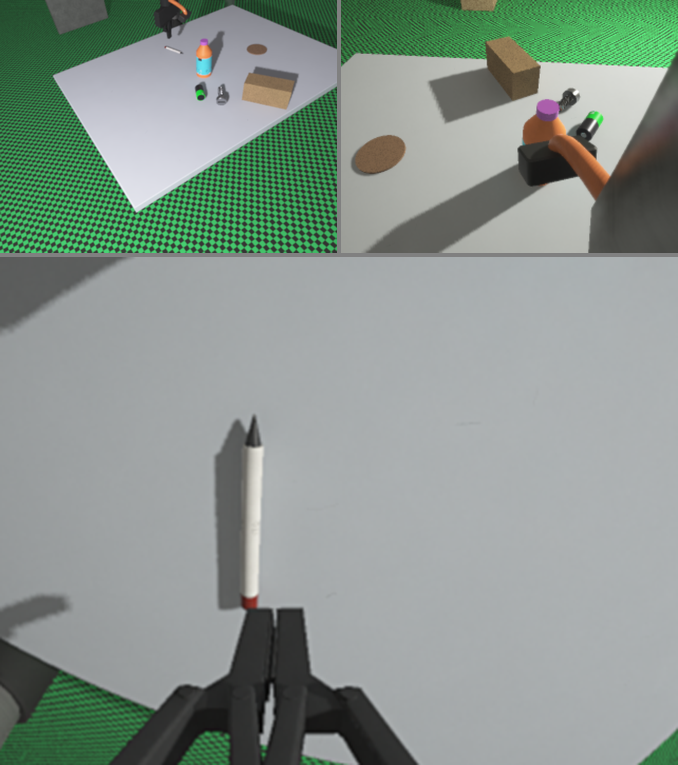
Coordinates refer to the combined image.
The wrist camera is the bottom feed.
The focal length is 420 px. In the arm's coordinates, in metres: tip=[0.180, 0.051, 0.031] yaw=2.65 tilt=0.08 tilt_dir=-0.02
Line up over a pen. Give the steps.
Pen: pixel (251, 514)
Spot straight below the gripper: (294, 520)
Offset right in the picture ≈ -0.021 m
Offset up in the picture ≈ 0.008 m
Picture right, in the arm's axes = (cos(yaw), sin(yaw)) = (cos(2.65), sin(2.65)) = (-0.882, 0.472)
Picture up, in the arm's axes = (-sin(yaw), cos(yaw)) = (-0.472, -0.882)
Move = offset right × picture right + offset up × picture up = -0.021 × (-0.882, 0.472) + 0.008 × (-0.472, -0.882) = (0.015, -0.017) m
New position = tip + move = (0.180, 0.051) + (0.015, -0.017) = (0.195, 0.034) m
Distance to move = √(0.015² + (-0.017)²) = 0.023 m
Lined up before the move (within 0.02 m)? 0.023 ≥ 0.02, so no
